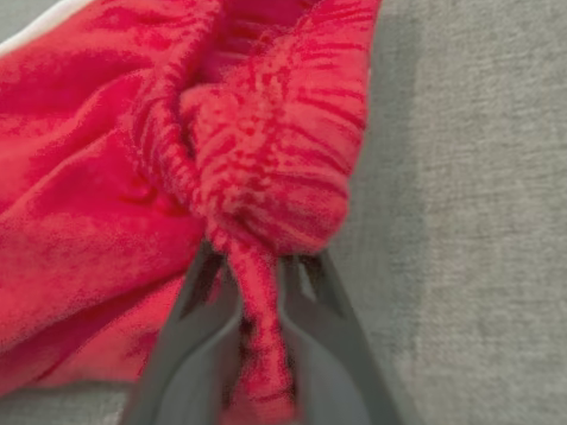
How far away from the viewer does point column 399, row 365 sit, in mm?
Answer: That's 109 millimetres.
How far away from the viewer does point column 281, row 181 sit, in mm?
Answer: That's 92 millimetres.
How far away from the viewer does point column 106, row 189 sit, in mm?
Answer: That's 123 millimetres.
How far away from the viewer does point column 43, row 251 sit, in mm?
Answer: That's 121 millimetres.
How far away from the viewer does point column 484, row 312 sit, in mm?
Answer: That's 110 millimetres.
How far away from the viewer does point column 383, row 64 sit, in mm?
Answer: That's 155 millimetres.
